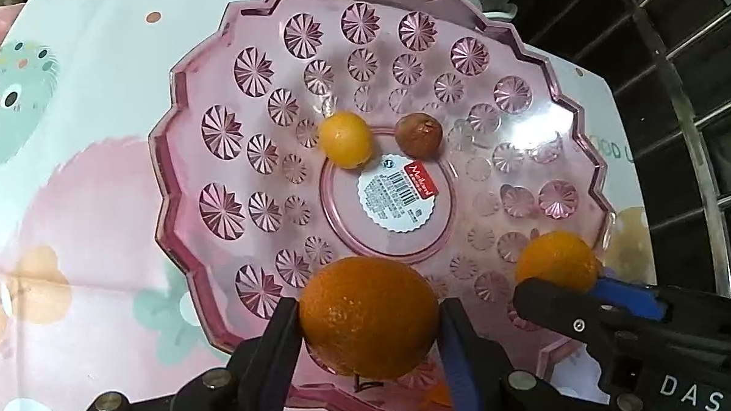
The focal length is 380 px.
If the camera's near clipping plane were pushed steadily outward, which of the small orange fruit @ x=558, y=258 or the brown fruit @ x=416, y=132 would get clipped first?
The small orange fruit.
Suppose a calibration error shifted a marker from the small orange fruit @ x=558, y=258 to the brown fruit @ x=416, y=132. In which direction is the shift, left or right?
Left.
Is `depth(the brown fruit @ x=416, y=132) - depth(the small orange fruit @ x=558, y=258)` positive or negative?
Positive.
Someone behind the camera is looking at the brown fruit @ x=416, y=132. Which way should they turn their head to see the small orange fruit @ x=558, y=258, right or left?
Right.
